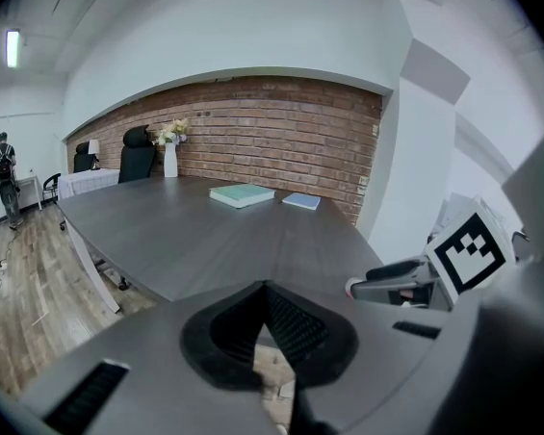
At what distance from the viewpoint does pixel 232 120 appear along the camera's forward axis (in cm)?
77.1

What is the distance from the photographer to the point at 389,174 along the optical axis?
22.57 inches

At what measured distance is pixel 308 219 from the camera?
0.47m

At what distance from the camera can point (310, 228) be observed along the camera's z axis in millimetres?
407

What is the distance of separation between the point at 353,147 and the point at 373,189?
25.6 centimetres

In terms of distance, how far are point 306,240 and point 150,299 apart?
1.050 ft

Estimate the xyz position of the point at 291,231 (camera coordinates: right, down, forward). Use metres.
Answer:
(0.050, 0.036, 0.373)

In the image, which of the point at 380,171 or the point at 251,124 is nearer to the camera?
the point at 380,171

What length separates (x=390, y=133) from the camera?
21.86 inches

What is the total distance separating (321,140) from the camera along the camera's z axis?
74.1 cm

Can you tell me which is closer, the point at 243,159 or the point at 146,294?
the point at 146,294

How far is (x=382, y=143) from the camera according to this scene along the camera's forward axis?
24.74 inches

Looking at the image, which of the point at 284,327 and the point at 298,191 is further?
the point at 298,191

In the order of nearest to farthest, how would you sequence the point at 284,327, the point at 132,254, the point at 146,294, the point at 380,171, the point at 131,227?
1. the point at 284,327
2. the point at 146,294
3. the point at 132,254
4. the point at 131,227
5. the point at 380,171

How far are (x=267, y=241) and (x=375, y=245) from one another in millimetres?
689

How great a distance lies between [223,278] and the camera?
0.20m

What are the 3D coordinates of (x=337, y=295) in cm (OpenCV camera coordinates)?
(9.7, 11.5, 19.1)

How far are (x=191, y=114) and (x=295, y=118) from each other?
710 millimetres

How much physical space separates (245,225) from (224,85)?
3.098 ft

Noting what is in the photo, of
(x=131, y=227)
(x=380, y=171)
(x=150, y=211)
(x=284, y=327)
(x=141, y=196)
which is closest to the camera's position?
(x=284, y=327)

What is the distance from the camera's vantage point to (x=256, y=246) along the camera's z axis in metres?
0.29

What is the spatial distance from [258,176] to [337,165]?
47.2 centimetres

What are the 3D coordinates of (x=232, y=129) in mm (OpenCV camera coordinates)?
(-240, -546, 791)
